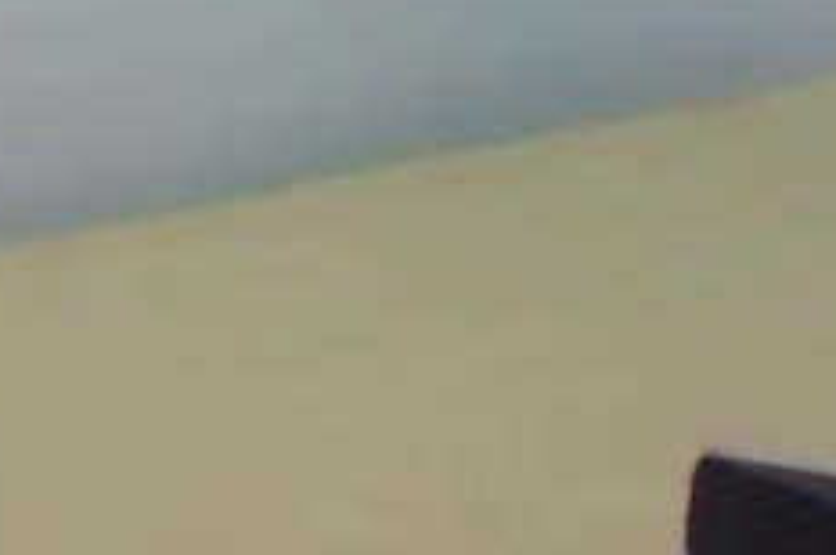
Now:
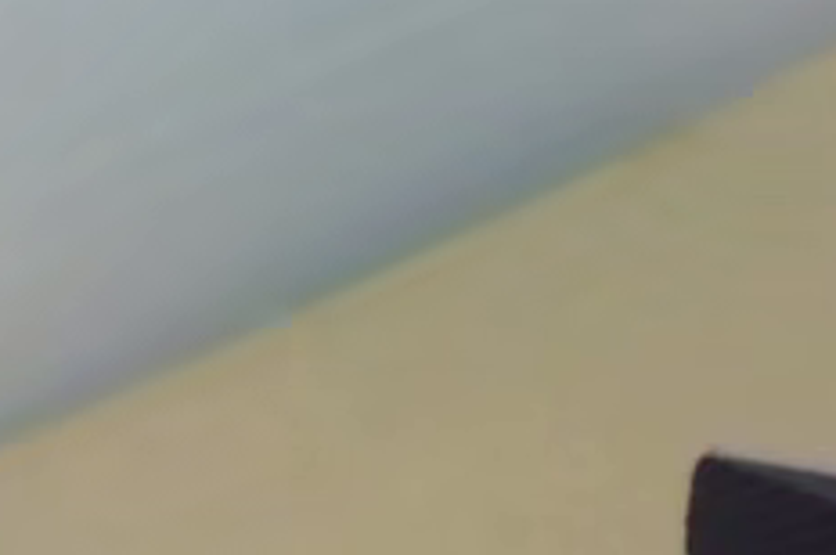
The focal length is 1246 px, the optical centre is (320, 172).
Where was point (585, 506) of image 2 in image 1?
[588, 445]
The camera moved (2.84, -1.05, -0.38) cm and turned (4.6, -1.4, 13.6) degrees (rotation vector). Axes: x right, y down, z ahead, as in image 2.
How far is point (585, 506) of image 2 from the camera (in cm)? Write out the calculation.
Match in image 1: (588, 445)
Lens distortion: too large to triangulate
Depth by eye ≈ 33.2 cm
